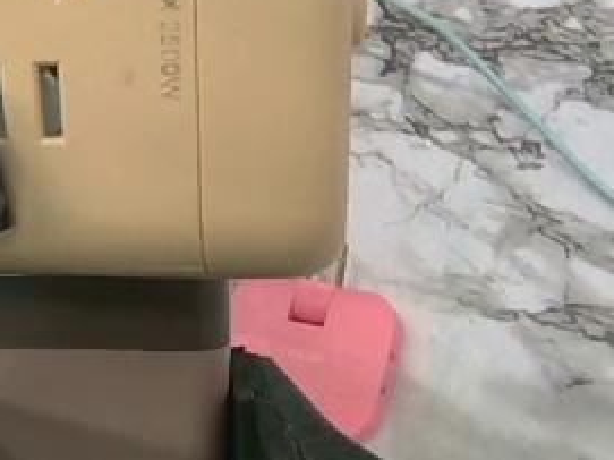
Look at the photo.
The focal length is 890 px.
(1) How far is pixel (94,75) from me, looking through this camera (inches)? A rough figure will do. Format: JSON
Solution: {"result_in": 4}
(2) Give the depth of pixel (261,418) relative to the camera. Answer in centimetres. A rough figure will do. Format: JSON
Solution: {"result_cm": 11}
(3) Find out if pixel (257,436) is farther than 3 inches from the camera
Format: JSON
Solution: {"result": true}
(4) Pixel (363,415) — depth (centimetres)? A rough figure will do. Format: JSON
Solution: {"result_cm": 31}
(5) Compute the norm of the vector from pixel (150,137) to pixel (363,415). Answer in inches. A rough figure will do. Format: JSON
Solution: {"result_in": 9}
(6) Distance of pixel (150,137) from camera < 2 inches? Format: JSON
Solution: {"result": false}
